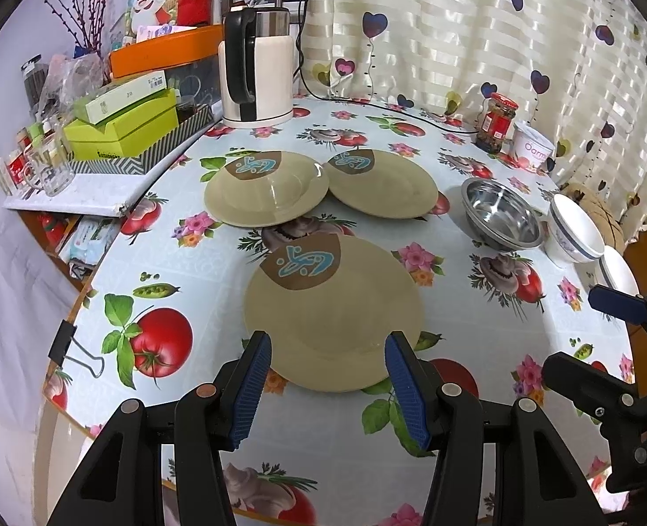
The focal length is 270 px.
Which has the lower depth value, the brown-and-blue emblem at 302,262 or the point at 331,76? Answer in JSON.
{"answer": "brown-and-blue emblem at 302,262"}
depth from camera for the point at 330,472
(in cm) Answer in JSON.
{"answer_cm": 14.7}
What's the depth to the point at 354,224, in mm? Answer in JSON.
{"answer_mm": 296}
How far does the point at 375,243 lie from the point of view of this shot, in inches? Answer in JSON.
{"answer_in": 11.0}
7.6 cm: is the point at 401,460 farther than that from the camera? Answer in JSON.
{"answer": true}
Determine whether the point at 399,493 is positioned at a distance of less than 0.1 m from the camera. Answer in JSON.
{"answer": false}
